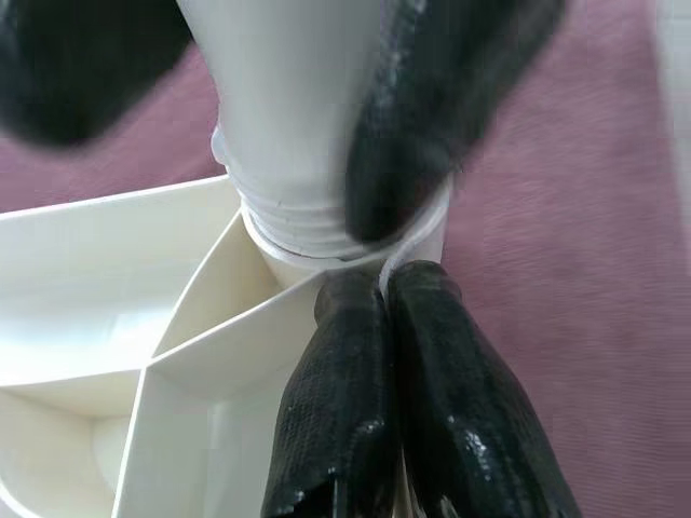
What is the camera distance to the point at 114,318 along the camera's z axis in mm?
204

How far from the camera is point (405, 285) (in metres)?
0.079

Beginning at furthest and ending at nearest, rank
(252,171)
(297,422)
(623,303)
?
(623,303), (252,171), (297,422)

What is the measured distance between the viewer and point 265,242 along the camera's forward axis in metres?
0.102

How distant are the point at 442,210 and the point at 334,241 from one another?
1.04 inches

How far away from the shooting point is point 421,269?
85 millimetres

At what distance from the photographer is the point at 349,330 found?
0.069 metres

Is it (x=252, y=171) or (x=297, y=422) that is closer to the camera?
(x=297, y=422)

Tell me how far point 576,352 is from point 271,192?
0.141m

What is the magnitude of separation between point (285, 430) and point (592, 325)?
0.515ft

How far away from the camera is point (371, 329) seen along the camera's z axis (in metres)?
0.068

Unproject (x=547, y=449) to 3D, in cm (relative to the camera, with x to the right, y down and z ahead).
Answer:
(2.6, 2.5, 5.7)

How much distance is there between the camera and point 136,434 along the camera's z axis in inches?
4.86

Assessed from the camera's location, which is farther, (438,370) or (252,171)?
(252,171)

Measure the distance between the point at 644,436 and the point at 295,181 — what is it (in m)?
0.150

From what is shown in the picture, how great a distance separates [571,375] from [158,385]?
0.143 m

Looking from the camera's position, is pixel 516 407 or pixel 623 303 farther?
pixel 623 303

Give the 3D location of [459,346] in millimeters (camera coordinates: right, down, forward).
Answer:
(16, 13, 62)

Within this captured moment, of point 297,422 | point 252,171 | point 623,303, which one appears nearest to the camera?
point 297,422

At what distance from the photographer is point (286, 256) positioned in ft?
0.337

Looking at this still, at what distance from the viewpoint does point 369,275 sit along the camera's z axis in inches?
3.41

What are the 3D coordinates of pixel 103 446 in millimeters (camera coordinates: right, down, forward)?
(-99, 76, 176)
